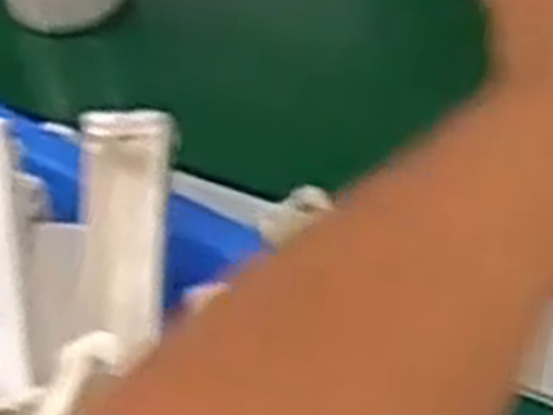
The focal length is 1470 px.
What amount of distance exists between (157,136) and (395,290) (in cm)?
20.0

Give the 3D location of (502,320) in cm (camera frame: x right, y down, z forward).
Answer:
(5.4, 2.7, 35.0)

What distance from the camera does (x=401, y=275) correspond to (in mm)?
335

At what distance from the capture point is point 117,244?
0.510m

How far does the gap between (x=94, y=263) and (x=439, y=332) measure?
0.654 ft

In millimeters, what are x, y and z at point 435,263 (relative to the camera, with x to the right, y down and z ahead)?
(37, 13, 341)

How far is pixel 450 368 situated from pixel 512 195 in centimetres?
4.9

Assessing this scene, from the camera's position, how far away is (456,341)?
1.108ft

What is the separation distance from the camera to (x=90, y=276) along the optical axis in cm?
50.7

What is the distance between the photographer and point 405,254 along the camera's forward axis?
1.113 ft

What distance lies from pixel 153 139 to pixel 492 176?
182mm

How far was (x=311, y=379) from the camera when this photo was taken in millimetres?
307

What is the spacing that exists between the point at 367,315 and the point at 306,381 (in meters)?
0.026

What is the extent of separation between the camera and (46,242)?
52.8 cm

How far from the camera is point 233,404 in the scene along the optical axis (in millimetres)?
293

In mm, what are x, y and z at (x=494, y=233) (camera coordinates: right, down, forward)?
(52, 6, 351)

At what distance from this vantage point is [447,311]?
1.109ft
